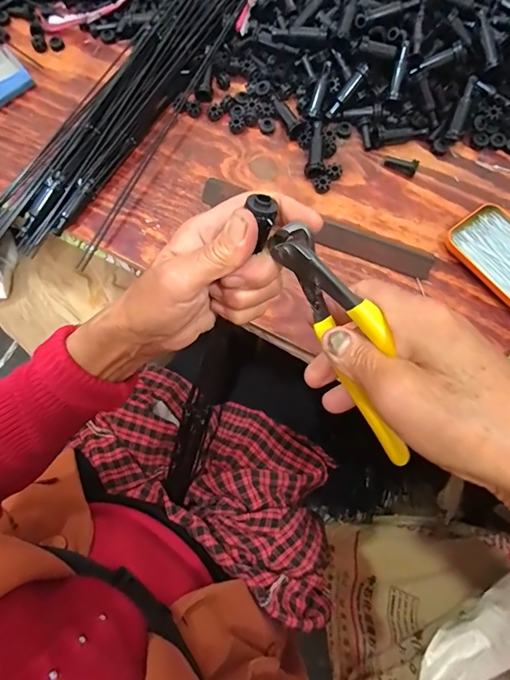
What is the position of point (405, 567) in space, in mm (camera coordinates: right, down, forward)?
(312, 473, 899)

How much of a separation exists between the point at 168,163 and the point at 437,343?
1.380ft

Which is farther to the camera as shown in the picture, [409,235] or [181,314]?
[409,235]

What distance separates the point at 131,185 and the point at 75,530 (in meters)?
0.368

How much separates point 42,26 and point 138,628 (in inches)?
28.47

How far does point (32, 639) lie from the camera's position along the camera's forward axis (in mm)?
210

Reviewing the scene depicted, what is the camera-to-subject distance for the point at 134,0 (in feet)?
1.754

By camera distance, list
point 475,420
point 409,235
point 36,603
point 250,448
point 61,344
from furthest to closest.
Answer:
point 250,448 → point 409,235 → point 61,344 → point 36,603 → point 475,420

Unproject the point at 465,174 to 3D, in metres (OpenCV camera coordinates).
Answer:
(0.249, -0.199, 0.493)

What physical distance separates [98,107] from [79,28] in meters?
0.184

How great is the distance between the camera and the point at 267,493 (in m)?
0.514

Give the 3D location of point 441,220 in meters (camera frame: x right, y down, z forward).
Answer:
(0.212, -0.138, 0.475)

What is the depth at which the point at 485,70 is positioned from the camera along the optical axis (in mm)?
482

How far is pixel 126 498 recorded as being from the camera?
49.7 centimetres

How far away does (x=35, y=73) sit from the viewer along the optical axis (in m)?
0.520

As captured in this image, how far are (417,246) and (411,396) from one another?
0.336 metres

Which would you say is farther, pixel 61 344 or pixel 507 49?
pixel 507 49

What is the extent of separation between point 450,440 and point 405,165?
0.409m

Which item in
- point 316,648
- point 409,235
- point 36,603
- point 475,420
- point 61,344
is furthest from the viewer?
point 316,648

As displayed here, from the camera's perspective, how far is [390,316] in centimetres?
20.8

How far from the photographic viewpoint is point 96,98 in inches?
18.28

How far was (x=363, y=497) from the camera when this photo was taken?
1088 millimetres

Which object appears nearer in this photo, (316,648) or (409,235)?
(409,235)
